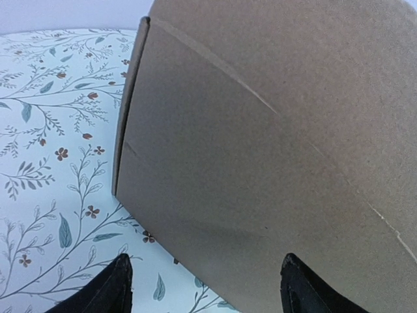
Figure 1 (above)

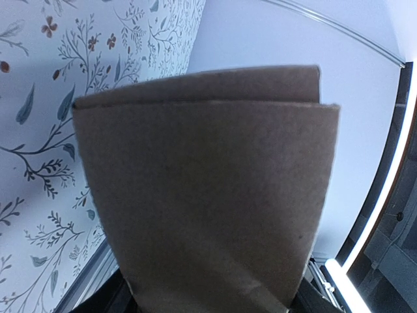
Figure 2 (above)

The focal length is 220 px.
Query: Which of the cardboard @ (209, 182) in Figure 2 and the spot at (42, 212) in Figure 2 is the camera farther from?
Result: spot at (42, 212) in Figure 2
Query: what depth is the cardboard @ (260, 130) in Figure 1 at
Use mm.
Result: 105
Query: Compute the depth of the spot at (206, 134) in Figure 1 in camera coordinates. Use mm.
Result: 124
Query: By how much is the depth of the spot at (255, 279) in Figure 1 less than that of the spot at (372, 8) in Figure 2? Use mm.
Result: 419
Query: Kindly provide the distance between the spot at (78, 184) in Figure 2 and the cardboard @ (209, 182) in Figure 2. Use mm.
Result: 203
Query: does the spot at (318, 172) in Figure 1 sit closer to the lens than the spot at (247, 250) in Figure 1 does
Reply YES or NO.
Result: YES
